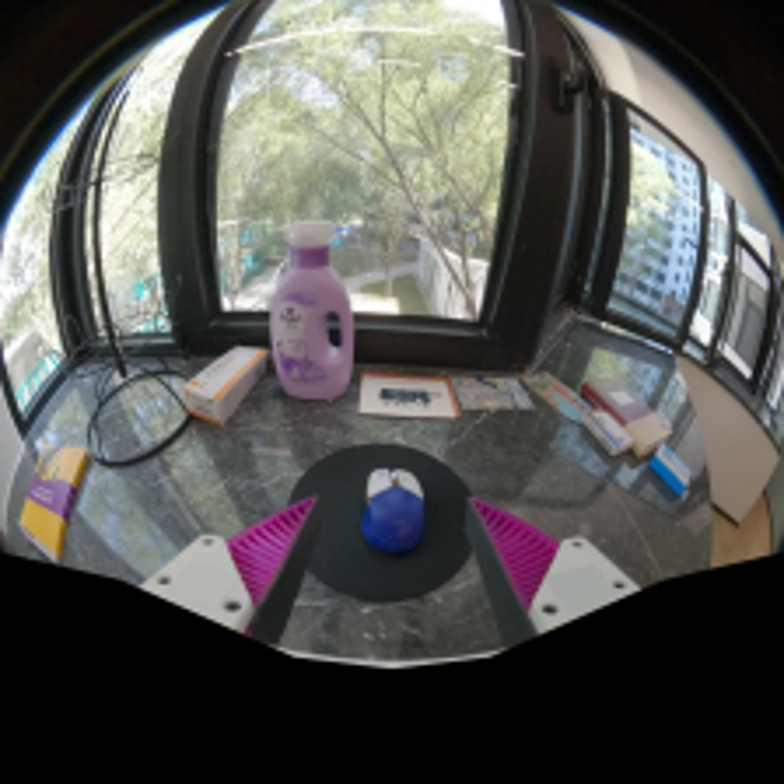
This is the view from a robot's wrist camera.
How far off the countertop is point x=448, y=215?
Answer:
11.5 inches
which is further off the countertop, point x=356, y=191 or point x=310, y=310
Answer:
point x=356, y=191
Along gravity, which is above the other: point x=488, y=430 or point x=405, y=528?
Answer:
point x=405, y=528
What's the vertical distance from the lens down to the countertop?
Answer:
12.0 inches
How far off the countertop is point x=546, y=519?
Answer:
0.0 inches
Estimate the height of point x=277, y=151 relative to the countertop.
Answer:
16.1 inches
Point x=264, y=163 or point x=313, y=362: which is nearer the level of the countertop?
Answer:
point x=313, y=362
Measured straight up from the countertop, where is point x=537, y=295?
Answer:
7.1 inches
